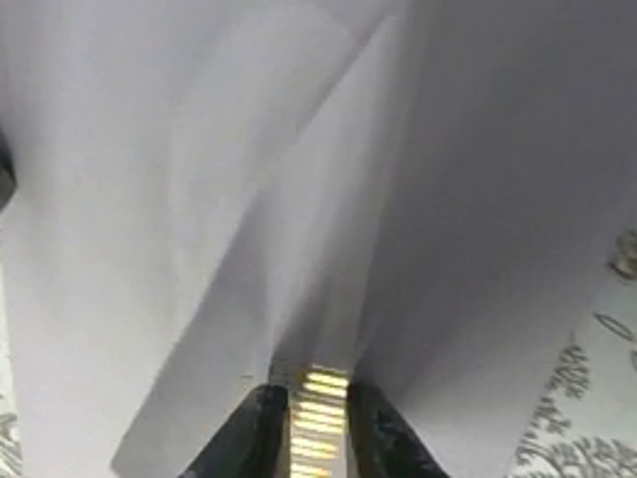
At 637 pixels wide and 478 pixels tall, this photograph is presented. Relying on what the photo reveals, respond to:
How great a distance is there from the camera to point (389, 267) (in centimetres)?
14.5

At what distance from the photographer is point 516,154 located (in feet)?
0.411

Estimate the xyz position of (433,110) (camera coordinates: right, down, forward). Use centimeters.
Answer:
(1.4, -1.5, 12.8)

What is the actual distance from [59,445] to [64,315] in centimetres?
4.9

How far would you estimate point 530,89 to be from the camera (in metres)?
0.120

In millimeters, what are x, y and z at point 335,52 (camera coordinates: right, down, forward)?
(2, -23, 133)

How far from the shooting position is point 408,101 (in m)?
0.129

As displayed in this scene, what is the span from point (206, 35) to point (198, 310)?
52 mm

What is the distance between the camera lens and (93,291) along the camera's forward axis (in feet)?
0.660

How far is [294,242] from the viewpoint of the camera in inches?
6.06

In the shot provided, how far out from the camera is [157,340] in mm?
195

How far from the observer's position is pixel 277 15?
137 mm

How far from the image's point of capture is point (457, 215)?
0.443 ft

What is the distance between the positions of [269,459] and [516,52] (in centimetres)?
5.7

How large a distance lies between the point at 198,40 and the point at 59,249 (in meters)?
0.069

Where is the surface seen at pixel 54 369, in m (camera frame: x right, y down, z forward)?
(-0.057, 0.028, 0.228)

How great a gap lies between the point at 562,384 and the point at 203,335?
0.217 feet
